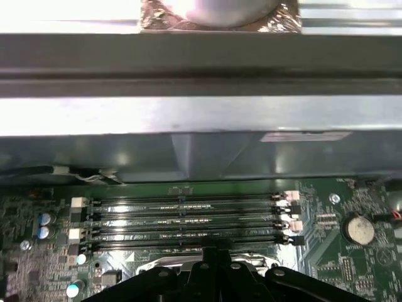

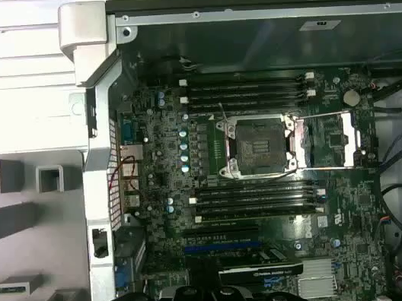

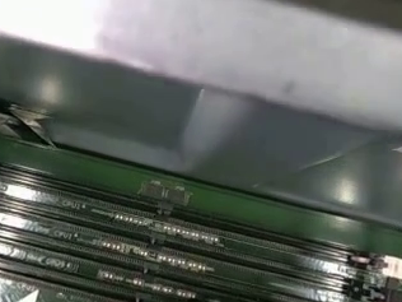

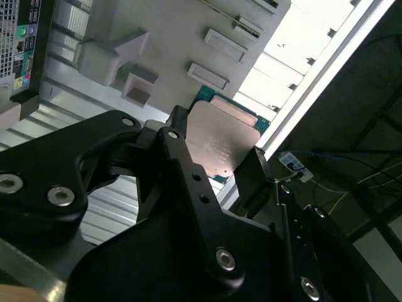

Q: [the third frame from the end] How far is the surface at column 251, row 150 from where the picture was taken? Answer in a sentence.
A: The depth of the surface at column 251, row 150 is 36.2 cm.
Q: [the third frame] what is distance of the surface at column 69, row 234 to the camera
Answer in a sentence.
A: Looking through the camera, the surface at column 69, row 234 is about 17.5 cm away.
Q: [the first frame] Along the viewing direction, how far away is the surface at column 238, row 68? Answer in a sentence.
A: The scene depth at the surface at column 238, row 68 is 4.4 cm.
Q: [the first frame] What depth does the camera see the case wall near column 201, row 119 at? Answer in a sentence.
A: The camera is separated from the case wall near column 201, row 119 by 4.4 cm.
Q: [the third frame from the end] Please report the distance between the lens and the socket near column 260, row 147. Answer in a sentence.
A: The scene depth at the socket near column 260, row 147 is 36.3 cm.
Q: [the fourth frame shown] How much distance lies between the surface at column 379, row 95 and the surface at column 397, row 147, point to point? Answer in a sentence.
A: The surface at column 379, row 95 and the surface at column 397, row 147 are 33.5 cm apart.
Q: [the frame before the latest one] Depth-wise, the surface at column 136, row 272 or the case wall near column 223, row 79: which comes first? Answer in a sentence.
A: Between the surface at column 136, row 272 and the case wall near column 223, row 79, the one more in the foreground is the case wall near column 223, row 79.
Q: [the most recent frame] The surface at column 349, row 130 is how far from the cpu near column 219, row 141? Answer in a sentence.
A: The cpu near column 219, row 141 and the surface at column 349, row 130 are 133.9 cm apart.
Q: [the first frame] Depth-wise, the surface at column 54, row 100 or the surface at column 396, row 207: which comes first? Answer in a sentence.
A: Of the surface at column 54, row 100 and the surface at column 396, row 207, the lower depth value goes to the surface at column 54, row 100.
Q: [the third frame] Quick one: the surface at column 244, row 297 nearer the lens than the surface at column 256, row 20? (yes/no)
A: No
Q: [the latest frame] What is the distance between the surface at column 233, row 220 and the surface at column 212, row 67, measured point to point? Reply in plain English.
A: Straight-line distance, the surface at column 233, row 220 to the surface at column 212, row 67: 28.7 cm.
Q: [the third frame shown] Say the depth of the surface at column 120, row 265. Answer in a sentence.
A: The range from the camera to the surface at column 120, row 265 is 17.6 cm.
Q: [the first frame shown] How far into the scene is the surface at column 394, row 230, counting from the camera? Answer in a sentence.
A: The surface at column 394, row 230 appears at a camera distance of 20.1 cm.
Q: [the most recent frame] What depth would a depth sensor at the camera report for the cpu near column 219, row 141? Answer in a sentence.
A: Measured from the camera, the cpu near column 219, row 141 is 14.5 cm away.
